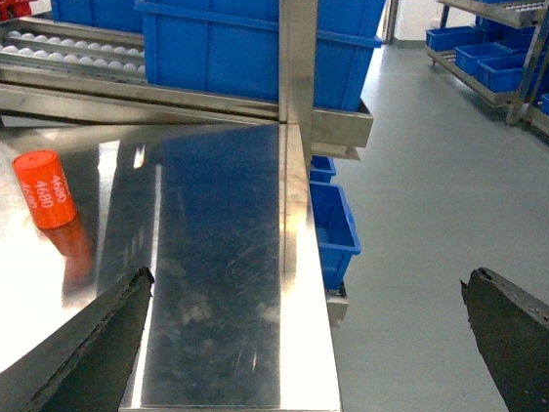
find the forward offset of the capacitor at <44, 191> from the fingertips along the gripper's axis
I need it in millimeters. 302 mm
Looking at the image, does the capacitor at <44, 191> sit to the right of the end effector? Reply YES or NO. NO
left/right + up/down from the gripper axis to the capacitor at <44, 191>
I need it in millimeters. 271 mm left / 153 mm down
